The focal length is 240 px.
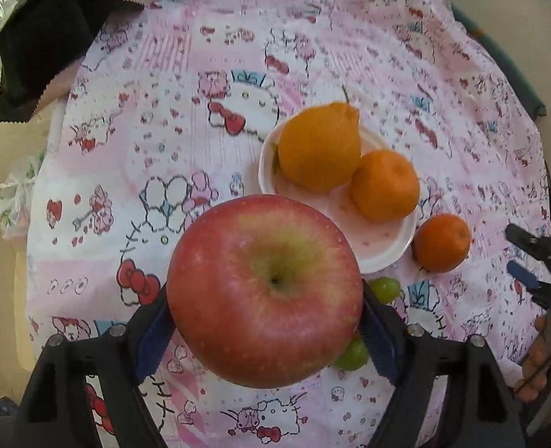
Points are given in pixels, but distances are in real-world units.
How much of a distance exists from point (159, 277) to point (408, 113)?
1.426ft

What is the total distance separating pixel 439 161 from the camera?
328mm

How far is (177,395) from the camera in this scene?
0.533 feet

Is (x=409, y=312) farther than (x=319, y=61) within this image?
No

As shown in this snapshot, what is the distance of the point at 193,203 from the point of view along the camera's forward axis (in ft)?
0.728

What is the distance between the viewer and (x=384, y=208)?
232mm

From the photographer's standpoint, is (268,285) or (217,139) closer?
(268,285)

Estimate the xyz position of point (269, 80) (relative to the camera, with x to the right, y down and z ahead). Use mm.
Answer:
(-7, -207, 305)

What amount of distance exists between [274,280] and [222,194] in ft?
0.541

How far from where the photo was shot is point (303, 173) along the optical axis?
8.68 inches

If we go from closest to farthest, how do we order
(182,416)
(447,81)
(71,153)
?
(182,416) < (71,153) < (447,81)

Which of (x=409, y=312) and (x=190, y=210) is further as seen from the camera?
(x=409, y=312)

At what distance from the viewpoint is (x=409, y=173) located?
0.223 metres

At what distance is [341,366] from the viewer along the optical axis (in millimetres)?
199

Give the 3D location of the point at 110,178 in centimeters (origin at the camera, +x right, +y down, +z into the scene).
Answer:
(-17.3, -4.7, 20.7)

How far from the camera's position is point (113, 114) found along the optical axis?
224 mm

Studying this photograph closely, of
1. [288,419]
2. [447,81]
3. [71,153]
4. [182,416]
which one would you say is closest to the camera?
[182,416]

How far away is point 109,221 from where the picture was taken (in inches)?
7.72

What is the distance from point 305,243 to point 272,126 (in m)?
0.229

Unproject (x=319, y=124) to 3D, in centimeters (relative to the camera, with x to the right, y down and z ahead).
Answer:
(4.1, -9.1, 20.5)

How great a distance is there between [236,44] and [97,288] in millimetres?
392

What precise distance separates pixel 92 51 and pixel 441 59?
0.803 meters

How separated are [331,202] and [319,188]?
0.039 metres
